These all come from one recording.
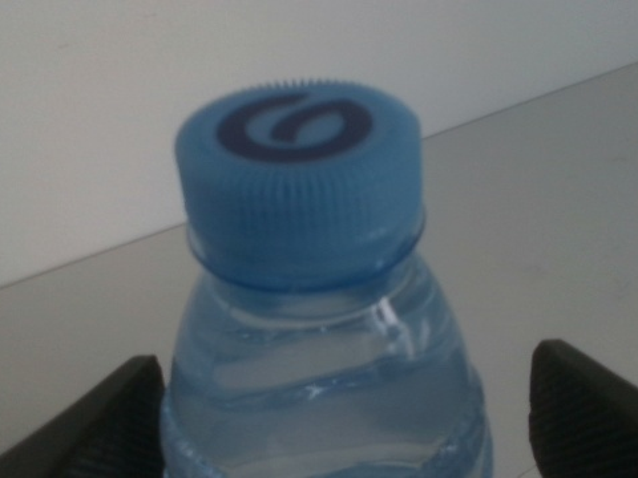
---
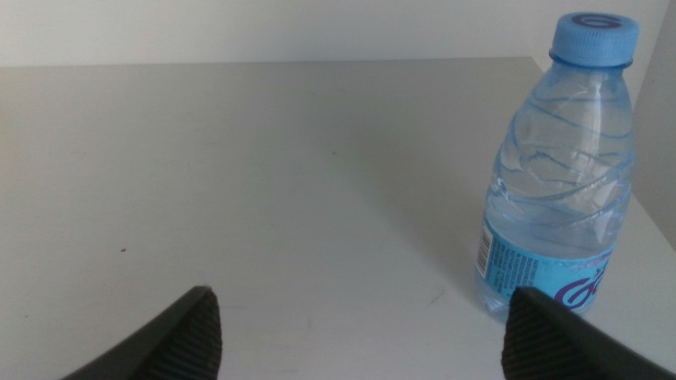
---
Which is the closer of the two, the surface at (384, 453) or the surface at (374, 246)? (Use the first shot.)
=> The surface at (384, 453)
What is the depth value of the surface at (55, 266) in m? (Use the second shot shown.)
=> 0.330 meters
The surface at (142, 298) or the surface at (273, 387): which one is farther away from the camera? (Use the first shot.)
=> The surface at (142, 298)
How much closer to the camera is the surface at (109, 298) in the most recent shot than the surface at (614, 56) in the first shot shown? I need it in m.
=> 0.186 meters
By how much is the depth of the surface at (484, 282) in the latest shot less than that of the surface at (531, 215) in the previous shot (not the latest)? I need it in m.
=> 0.078 meters
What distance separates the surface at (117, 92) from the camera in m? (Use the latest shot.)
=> 0.549 meters
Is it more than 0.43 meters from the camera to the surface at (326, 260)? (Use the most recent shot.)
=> No
